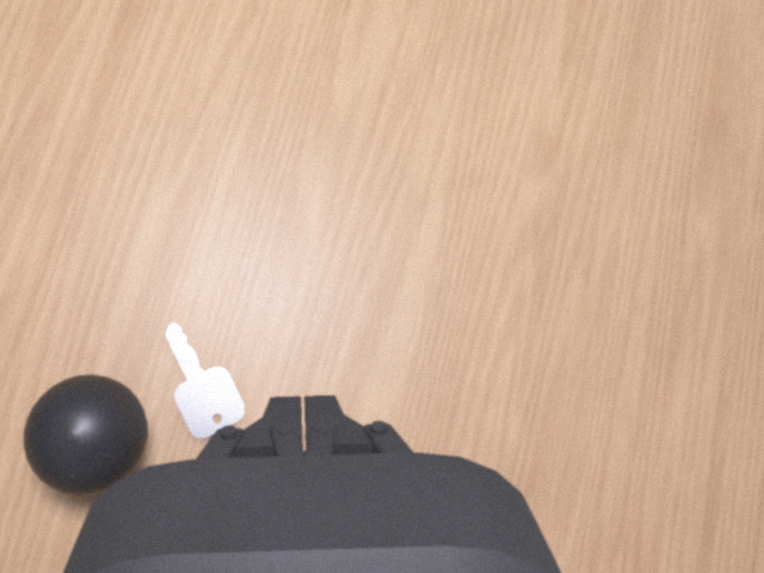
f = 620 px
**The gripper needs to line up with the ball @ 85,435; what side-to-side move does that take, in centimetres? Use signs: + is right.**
-7.2

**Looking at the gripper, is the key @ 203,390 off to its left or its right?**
left

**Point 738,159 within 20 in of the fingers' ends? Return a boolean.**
true

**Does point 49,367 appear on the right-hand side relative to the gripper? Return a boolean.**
false

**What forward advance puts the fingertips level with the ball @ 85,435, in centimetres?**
1.0

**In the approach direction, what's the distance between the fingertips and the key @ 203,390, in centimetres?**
5.3

